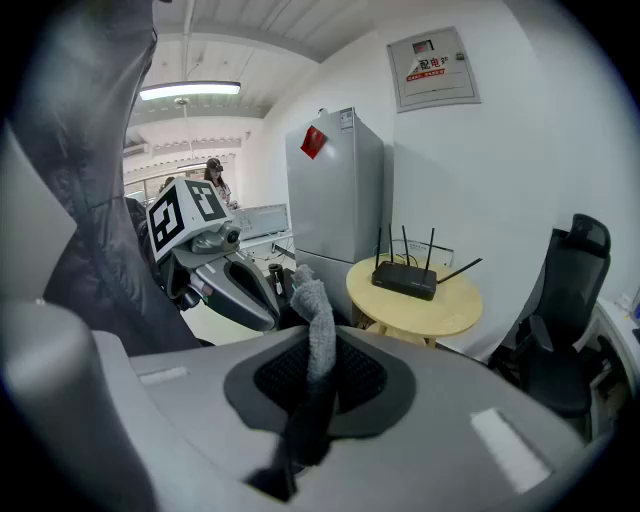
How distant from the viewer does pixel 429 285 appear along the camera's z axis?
1.503 ft

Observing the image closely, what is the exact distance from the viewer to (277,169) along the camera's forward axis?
7.629 ft

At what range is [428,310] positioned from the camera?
1.372 ft

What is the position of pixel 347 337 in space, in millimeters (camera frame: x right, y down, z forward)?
(16, 51, 84)

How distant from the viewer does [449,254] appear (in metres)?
0.67

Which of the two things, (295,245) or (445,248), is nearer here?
(445,248)

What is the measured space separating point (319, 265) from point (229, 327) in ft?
4.01

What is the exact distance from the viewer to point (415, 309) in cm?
42.5

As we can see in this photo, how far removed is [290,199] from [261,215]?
1.066ft

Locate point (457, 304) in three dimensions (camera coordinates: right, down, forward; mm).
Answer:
(461, 174, 395)

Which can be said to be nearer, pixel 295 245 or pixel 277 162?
pixel 295 245

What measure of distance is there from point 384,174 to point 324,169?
54.8 centimetres

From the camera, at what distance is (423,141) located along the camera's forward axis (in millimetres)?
612

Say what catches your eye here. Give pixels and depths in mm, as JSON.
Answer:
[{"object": "grey cloth", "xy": [316, 323], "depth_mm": 94}, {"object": "router", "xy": [406, 280], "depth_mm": 510}]

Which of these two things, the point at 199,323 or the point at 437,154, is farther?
the point at 199,323

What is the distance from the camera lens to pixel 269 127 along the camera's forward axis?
220.9cm

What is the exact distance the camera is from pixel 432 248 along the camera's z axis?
2.449 feet

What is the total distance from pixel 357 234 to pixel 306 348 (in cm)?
76.9
